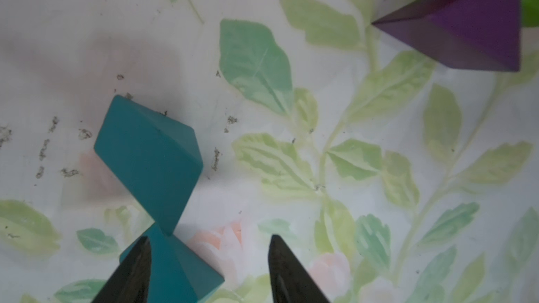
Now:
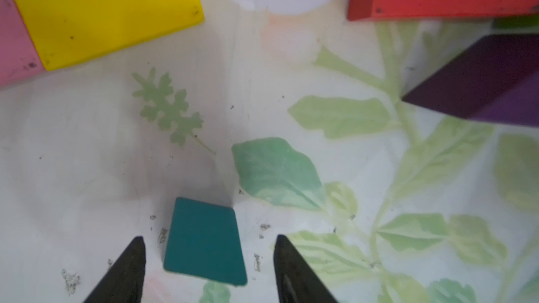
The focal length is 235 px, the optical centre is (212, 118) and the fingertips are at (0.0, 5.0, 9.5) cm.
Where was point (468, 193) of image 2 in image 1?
[402, 132]
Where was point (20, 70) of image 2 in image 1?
out of view
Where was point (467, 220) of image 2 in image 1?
[397, 159]
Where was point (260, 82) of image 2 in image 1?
out of view
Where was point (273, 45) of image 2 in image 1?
out of view
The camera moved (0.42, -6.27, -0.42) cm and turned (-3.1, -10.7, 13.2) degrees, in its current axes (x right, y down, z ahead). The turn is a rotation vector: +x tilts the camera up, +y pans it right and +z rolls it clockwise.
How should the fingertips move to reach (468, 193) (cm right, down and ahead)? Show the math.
Match in image 1: (402, 132)
Lens distortion: small
Without the rotation = (402, 132) rotated by (3.1, 10.7, -13.2) degrees = (485, 62)
Disparity in y = 62 - 193 = -131 px
Pixels from centre = 62 - 118 = -56 px
Depth = (focal length × move down - pixels from centre × move ahead) / disparity = (235 × (-6.27) - (-56) × (-0.42)) / (-131) = (-1473.45 - 23.52) / (-131) = -1496.97 / (-131) = 11.4 cm
Right of the camera ≈ 12.5 cm
Down from the camera ≈ 3.4 cm
From the fingertips = (right, down, depth) - fingertips = (12.5, 3.4, 11.4) - (0.0, 5.0, 9.5) = (12.5, -1.6, 1.9) cm
Between the fingers? no
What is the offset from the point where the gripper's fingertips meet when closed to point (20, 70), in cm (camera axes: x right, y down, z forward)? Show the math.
Match in image 1: out of view, so can't triangulate
Depth by eye ≈ 8.4 cm
Right of the camera = (x - centre x) × depth / focal length = (20 - 212) × 8.4 / 235 = -6.9 cm
Down from the camera = (y - centre y) × depth / focal length = (70 - 118) × 8.4 / 235 = -1.7 cm
From the fingertips = (right, down, depth) - fingertips = (-6.9, -1.7, 8.4) - (0.0, 5.0, 9.5) = (-6.9, -6.7, -1.1) cm
Between the fingers? no
